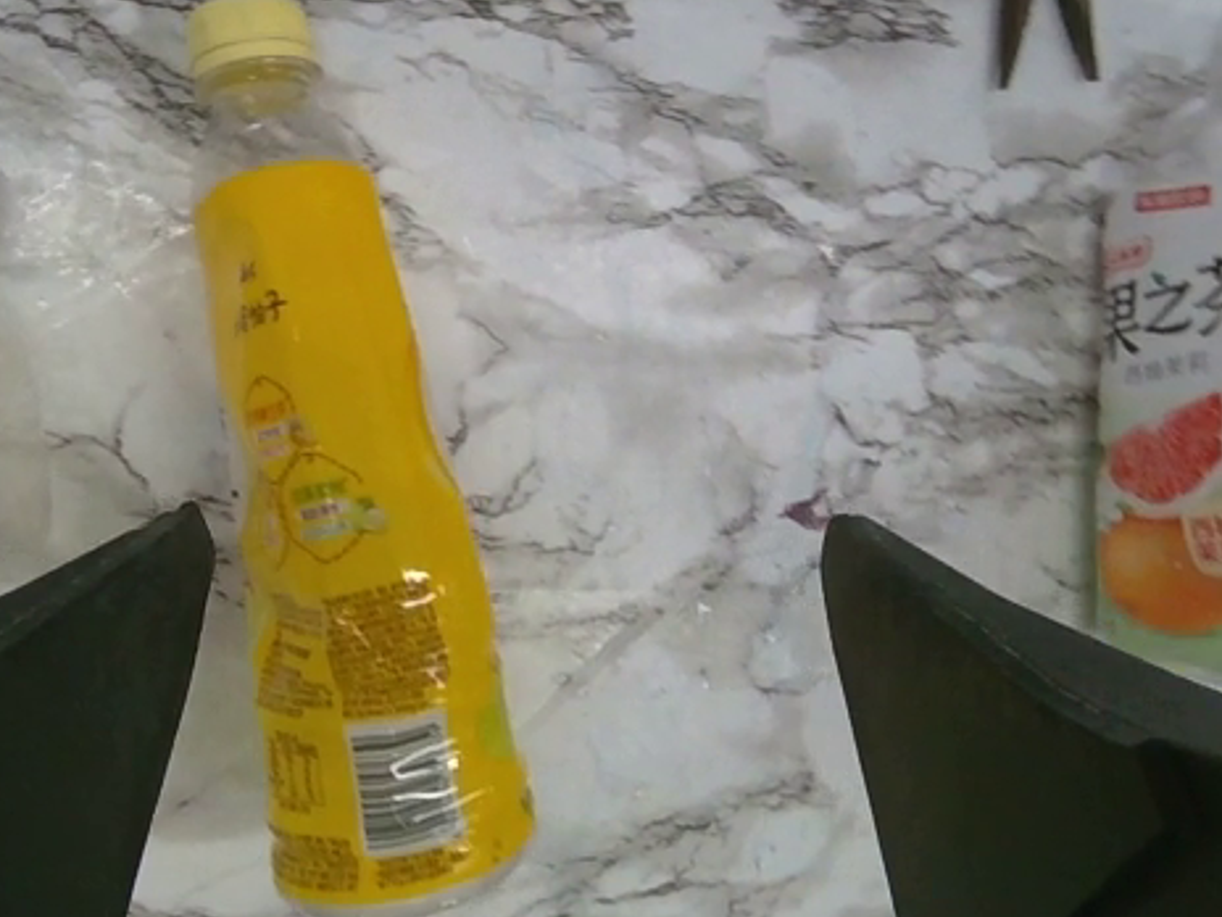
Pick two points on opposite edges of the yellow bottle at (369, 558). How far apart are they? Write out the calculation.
Actual size ~ 21.4 cm
Opposite edges: (303, 17), (412, 907)
Size in pixels = sqrt((412 - 303)**2 + (907 - 17)**2) = 897 px
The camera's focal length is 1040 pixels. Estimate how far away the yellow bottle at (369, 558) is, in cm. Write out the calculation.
Distance = focal length * actual size / size in pixels = 1040 * 21.4 / 897 = 24.8 cm
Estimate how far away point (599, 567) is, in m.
0.327
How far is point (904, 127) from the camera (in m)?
0.352
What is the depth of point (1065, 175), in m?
0.378
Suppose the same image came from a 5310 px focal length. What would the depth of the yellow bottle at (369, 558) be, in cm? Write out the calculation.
Distance = focal length * actual size / size in pixels = 5310 * 21.4 / 897 = 126.7 cm
